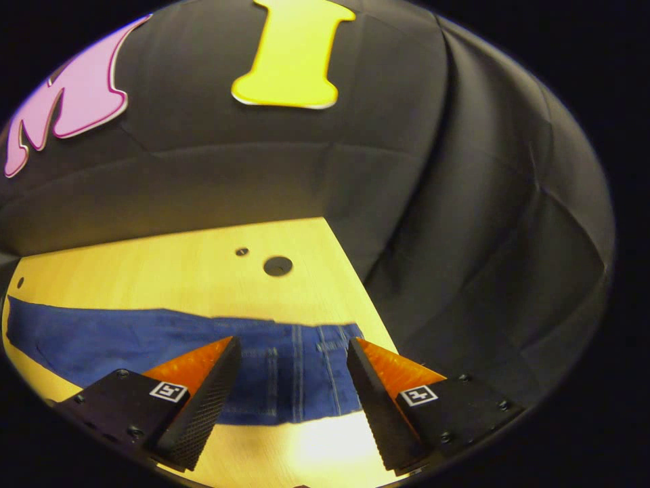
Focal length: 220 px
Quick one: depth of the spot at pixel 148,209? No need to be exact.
The distance between the lens and the spot at pixel 148,209 is 308 mm.
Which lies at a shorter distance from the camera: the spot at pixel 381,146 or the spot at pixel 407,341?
Between the spot at pixel 381,146 and the spot at pixel 407,341, the lens is nearest to the spot at pixel 381,146.
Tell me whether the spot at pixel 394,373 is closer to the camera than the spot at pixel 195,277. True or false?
true
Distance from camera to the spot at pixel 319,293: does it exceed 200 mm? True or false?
true
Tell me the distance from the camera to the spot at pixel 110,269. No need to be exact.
The spot at pixel 110,269 is at a depth of 276 mm.
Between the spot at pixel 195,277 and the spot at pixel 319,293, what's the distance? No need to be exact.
A string stretched from the spot at pixel 195,277 to the spot at pixel 319,293 would measure 218 mm.
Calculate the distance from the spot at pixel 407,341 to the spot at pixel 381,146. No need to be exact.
In the real scene, the spot at pixel 407,341 and the spot at pixel 381,146 are separated by 762 mm, point to point.
